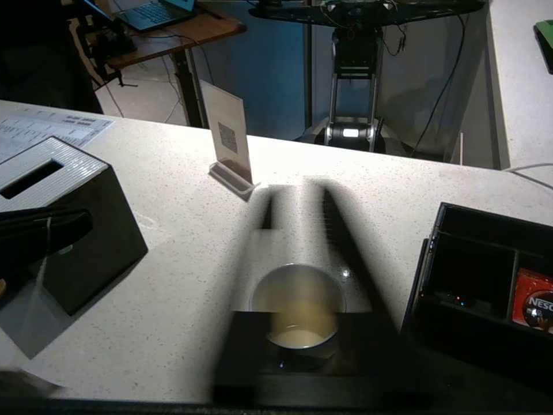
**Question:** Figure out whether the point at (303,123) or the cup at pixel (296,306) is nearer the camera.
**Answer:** The cup at pixel (296,306).

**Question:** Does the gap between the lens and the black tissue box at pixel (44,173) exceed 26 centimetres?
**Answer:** Yes.

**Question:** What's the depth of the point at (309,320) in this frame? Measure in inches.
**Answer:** 15.6 inches.

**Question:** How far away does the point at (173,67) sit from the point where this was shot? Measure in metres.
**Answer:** 1.455 metres.

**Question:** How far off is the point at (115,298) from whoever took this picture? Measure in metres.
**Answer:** 0.481 metres.

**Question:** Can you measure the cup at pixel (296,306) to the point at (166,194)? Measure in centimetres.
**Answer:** 33.8 centimetres.

